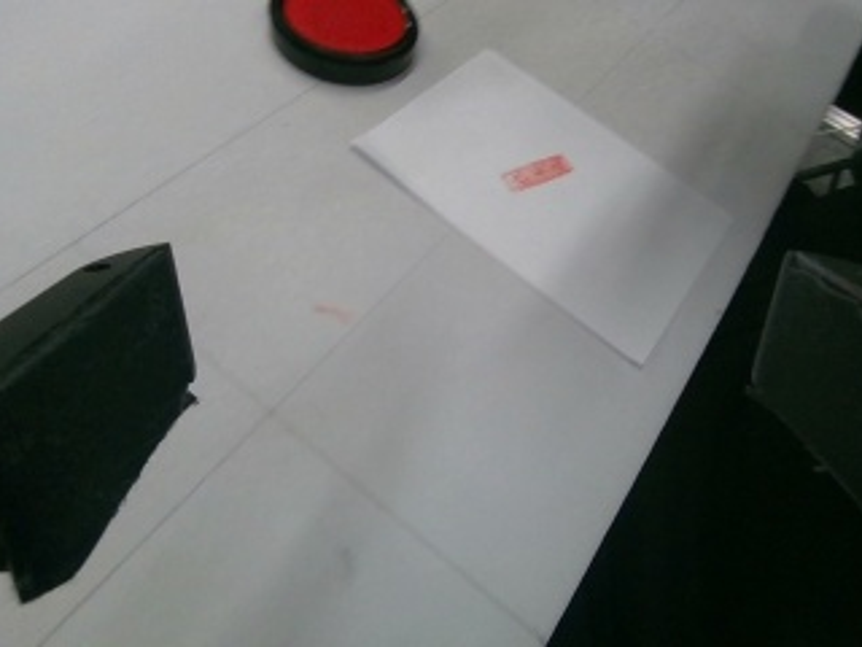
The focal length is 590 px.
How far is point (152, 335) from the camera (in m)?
0.079
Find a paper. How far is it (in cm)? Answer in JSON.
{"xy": [607, 233], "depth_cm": 25.3}
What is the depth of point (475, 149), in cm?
26.1
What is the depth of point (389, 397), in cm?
19.7
